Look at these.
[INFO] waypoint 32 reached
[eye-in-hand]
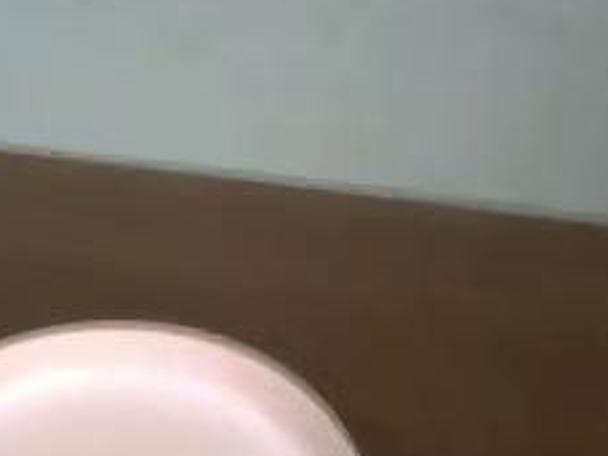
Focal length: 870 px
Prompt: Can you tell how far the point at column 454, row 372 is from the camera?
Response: 44.9cm

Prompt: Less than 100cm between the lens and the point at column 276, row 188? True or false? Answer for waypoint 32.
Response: True

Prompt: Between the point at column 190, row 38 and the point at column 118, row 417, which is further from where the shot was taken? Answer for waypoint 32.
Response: The point at column 190, row 38

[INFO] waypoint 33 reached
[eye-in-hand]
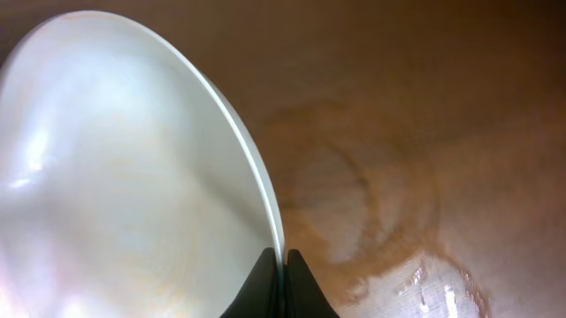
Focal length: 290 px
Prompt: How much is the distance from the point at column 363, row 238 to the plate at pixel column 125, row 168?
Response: 21.1cm

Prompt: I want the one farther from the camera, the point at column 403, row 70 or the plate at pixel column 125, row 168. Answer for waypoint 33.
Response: The point at column 403, row 70

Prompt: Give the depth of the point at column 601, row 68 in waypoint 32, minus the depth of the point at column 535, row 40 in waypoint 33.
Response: 24.7cm

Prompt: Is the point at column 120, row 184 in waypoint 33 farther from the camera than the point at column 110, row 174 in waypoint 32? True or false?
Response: False

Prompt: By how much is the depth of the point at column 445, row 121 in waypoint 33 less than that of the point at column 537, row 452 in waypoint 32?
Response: 9.1cm

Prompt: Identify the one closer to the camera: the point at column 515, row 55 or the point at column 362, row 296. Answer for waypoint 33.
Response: The point at column 362, row 296

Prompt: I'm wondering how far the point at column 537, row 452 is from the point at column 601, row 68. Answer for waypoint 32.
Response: 30.3cm

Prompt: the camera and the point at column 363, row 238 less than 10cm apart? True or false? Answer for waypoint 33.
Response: False

